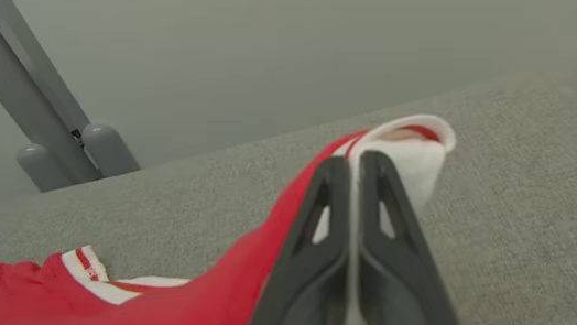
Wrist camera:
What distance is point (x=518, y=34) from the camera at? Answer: approximately 55.5 cm
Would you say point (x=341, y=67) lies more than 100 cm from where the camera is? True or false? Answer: false
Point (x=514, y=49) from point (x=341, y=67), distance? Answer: approximately 19.1 cm
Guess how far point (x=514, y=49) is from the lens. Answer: approximately 56.8 cm
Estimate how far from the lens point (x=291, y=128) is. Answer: approximately 64.1 cm
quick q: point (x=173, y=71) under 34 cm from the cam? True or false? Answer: false
